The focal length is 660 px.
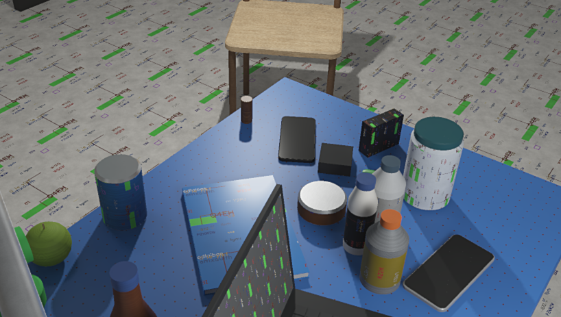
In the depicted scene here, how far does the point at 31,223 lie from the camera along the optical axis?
2.309m

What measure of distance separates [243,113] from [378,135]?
0.280 m

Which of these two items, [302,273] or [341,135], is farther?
[341,135]

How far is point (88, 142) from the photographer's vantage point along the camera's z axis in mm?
2692

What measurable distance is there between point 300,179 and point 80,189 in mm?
1474

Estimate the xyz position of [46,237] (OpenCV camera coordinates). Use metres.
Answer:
(-0.352, 0.120, 0.988)

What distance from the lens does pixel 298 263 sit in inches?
40.55

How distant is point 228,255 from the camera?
3.406 feet

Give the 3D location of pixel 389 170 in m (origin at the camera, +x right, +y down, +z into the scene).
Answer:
(0.172, 0.019, 1.034)

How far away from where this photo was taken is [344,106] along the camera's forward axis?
1413 mm

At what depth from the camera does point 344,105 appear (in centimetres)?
141.5

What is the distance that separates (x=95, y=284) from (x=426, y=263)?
517mm

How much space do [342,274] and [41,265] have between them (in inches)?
18.26

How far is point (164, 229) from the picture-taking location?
1.099 meters

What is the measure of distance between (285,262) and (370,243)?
0.129 m

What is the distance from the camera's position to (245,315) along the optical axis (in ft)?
2.633

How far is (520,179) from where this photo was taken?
4.052 feet

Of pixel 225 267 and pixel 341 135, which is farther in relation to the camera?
pixel 341 135

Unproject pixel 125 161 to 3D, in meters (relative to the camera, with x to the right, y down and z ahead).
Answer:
(-0.250, 0.004, 1.063)

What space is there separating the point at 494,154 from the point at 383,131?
1.621m
